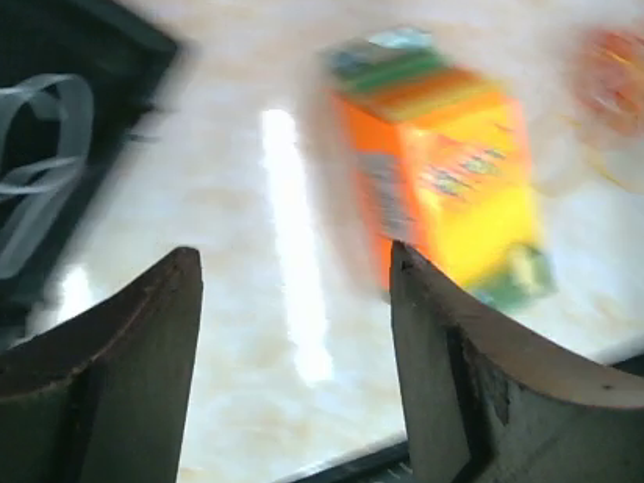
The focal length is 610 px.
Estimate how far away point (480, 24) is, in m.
0.397
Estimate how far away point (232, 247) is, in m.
0.342
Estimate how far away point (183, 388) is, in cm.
12.6
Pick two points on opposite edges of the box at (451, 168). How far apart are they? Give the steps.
Actual size ≈ 9.6 cm
Edge pixels: (359, 190), (526, 151)
Apparent size = √((526 - 359)² + (190 - 151)²) = 171 px
